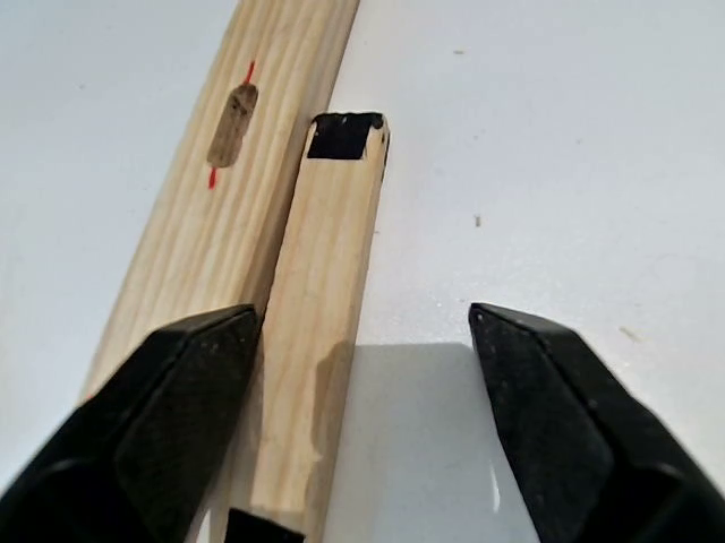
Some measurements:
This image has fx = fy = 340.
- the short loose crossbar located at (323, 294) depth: 9 centimeters
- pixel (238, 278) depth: 9 centimeters
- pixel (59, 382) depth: 12 centimeters
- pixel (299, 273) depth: 10 centimeters
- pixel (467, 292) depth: 10 centimeters
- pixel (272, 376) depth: 9 centimeters
